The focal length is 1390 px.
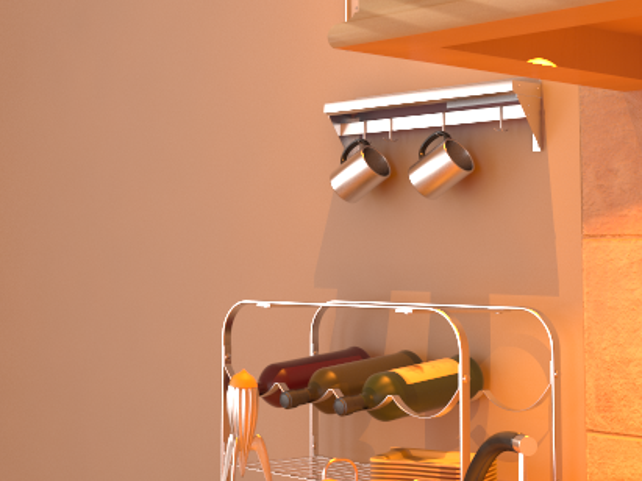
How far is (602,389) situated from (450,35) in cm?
66

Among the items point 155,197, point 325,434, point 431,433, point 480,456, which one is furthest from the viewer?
point 155,197

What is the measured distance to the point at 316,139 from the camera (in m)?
2.52

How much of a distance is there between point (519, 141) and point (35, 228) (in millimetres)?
1409

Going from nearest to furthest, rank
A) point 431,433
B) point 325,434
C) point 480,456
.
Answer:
1. point 480,456
2. point 431,433
3. point 325,434

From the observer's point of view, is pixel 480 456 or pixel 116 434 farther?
pixel 116 434

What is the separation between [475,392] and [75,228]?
3.97 feet

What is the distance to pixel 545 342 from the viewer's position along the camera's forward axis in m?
2.15

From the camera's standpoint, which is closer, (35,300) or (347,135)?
(347,135)

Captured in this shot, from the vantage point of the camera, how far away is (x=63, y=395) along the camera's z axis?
3096mm

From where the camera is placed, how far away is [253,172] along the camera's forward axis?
8.67 ft

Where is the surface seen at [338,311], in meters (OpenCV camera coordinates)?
(0.03, 0.12, 2.47)

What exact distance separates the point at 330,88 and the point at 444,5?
1104mm

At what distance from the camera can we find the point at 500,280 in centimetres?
221

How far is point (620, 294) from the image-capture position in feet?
6.17

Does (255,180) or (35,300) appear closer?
(255,180)

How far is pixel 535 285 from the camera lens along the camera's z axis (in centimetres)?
217

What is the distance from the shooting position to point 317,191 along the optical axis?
2514 mm

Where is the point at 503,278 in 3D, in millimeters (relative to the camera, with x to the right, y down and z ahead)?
(280, 57, 2211)

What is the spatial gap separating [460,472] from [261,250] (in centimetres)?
76

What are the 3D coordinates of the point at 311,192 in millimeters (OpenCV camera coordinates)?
(-18, -87, 2525)

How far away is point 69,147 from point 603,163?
1.54 m

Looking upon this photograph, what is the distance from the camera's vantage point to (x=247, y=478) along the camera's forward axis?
2637 mm
